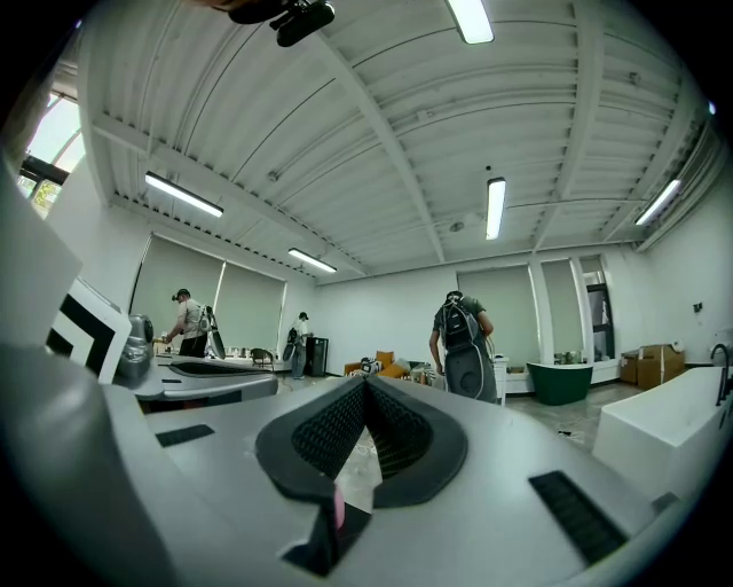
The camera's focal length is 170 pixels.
(1) Can you tell how far the point at (522,337) is from the camera, in centimetres?
Solution: 266
(2) Can you tell how far the point at (226,236) is from the camera, in centimetres?
Solution: 298
(3) Can you tell how far the point at (259,260) is from the camera, in centimetres?
Solution: 388
(4) Can you tell how far the point at (395,370) is from the camera, in centimetres?
Solution: 306
(5) Can you tell how far the point at (250,250) is from the camera, in centimetres?
Solution: 361
(6) Can you tell how far the point at (365,369) is from the camera, in centimetres?
Solution: 324
(7) Tell me the distance from the viewpoint to the point at (357,338). Answer in centimetres.
Solution: 430
(8) how far away is the point at (357,338) from the point at (226,236)
Answer in centimetres.
Solution: 386
